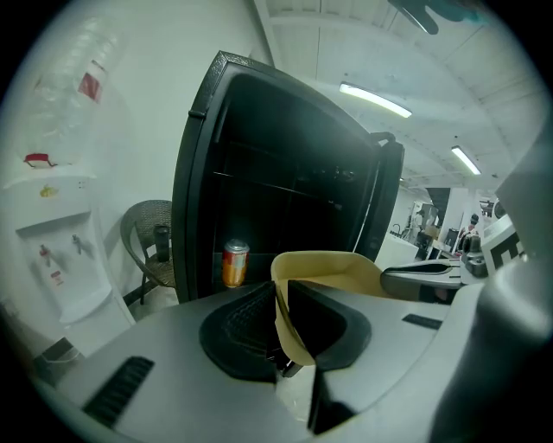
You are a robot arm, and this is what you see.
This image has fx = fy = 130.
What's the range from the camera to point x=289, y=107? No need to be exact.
around 18 cm

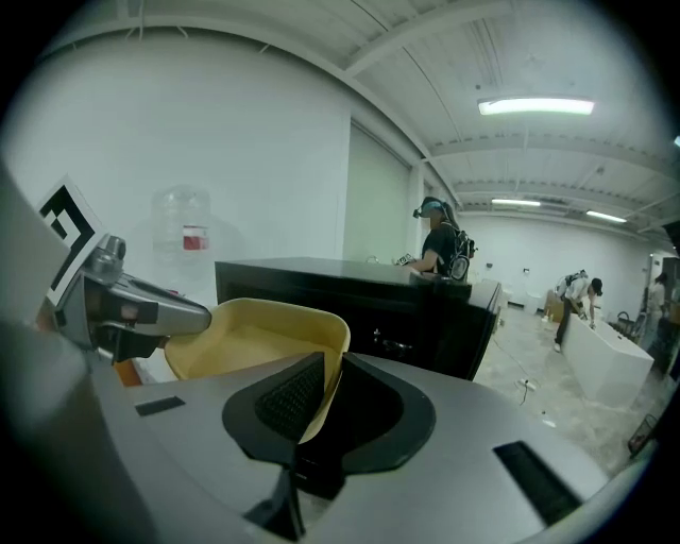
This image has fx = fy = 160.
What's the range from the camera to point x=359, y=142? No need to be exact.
around 145 cm

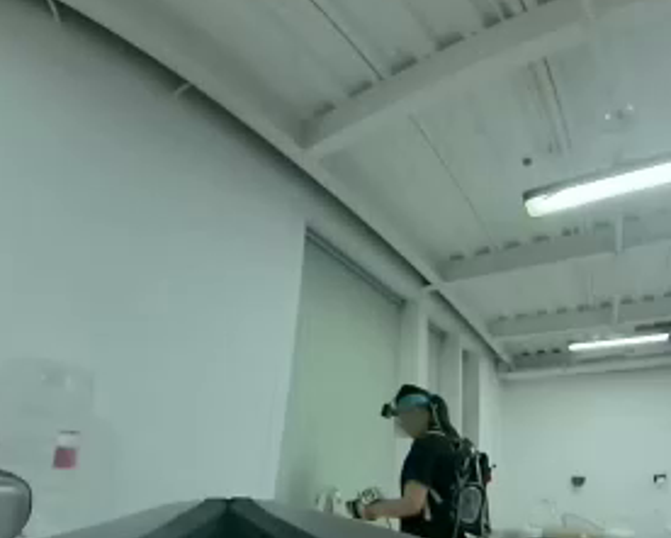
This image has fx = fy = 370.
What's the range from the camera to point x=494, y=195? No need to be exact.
around 247 cm

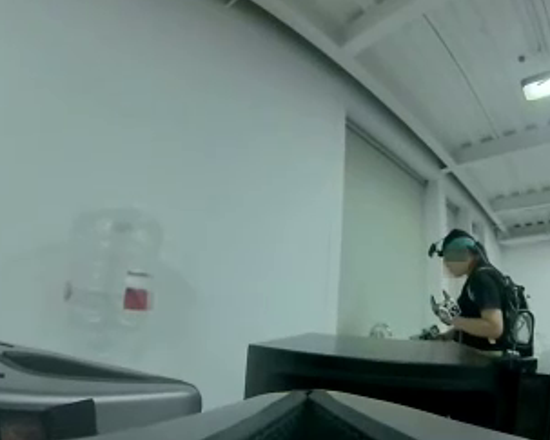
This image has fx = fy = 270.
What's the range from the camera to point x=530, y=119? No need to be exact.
around 183 cm

